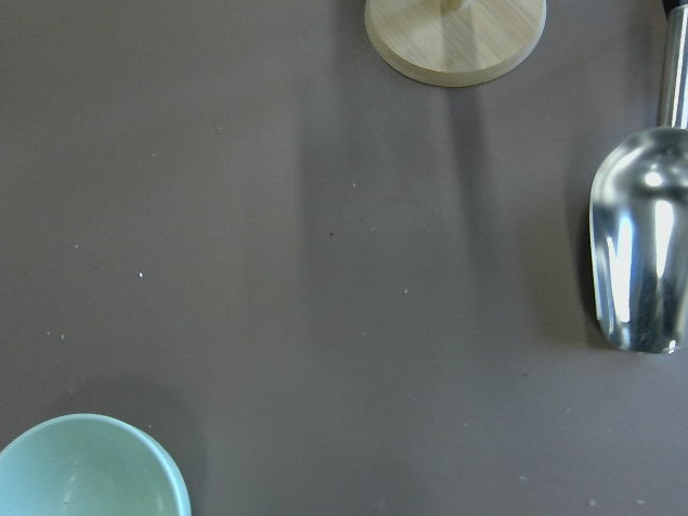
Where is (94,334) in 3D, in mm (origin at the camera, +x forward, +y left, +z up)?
(373, 186, -57)

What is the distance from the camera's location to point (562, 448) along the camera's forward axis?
1.055 feet

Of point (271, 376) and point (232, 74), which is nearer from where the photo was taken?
point (271, 376)

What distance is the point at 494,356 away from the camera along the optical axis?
0.342 metres

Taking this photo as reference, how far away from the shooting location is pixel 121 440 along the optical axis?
318 mm

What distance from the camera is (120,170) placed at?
1.351 ft

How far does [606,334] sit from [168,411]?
0.301 m

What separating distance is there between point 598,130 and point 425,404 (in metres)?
0.245

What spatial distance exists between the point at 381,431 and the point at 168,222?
0.740 ft

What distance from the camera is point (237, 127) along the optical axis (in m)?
0.414

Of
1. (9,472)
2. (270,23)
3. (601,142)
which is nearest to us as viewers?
(9,472)

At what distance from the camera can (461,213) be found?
37.4cm

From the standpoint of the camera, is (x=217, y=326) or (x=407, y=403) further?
(x=217, y=326)

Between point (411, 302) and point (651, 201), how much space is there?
17.7 cm

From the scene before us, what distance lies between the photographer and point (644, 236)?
1.093 feet

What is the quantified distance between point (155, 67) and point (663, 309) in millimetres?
438

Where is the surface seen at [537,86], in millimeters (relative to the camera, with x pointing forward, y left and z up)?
(399, -155, 137)

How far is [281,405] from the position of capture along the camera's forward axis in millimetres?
346

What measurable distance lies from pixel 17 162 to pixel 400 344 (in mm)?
354

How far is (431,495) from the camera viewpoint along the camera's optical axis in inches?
12.63

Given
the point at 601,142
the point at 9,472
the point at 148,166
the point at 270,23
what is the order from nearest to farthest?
the point at 9,472, the point at 601,142, the point at 148,166, the point at 270,23

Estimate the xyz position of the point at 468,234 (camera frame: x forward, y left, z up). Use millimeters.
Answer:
(368, -92, 17)
